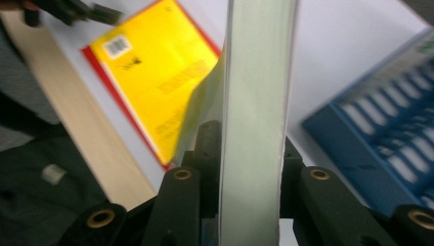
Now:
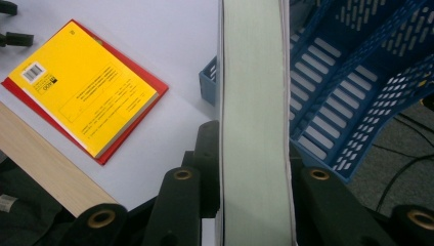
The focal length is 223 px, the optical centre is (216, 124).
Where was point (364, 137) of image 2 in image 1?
out of view
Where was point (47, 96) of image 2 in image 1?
[126, 78]
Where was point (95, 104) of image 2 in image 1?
[177, 101]
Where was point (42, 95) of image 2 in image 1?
[121, 75]
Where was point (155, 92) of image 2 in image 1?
hidden
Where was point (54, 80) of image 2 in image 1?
[138, 61]
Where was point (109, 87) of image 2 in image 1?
[197, 85]
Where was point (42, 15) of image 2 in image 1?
out of view
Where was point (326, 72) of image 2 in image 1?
out of view
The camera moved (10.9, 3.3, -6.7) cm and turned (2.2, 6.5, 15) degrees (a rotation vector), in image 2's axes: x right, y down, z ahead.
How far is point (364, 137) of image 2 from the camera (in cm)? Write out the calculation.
Match in image 1: out of view, so can't triangulate
Estimated depth ≈ 33.0 cm
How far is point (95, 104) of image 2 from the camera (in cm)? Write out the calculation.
Match in image 1: (177, 101)
Lens distortion: small
Without the rotation = (177, 101) rotated by (-2.2, -6.5, -15) degrees = (147, 124)
Disparity in x = 147 - 95 = 52 px
Pixels from centre = 147 - 216 = -69 px
Depth = (focal length · move right - pixels from centre · move ahead) / disparity = (223 · 10.9 - (-69) · (-6.7)) / 52 = (2430.7 - 462.3) / 52 = 1968.4 / 52 = 37.9 cm
